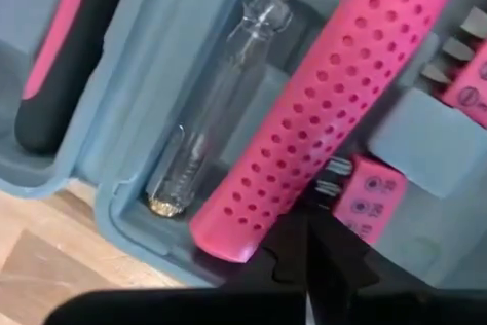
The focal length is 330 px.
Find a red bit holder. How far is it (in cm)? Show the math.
Pixel: (376, 185)
Endpoints: (343, 191), (394, 211)
Apparent size = sqrt((394 - 343)^2 + (211 - 191)^2) = 55 px
Physical size ≈ 1.6 cm
Distance = focal length * physical size / apparent size = 330 * 1.6 / 55 = 9.6 cm
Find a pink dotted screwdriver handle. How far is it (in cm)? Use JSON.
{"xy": [383, 17], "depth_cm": 7.5}
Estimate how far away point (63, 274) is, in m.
0.106
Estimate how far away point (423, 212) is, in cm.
10.0
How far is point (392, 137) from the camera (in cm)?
8.8
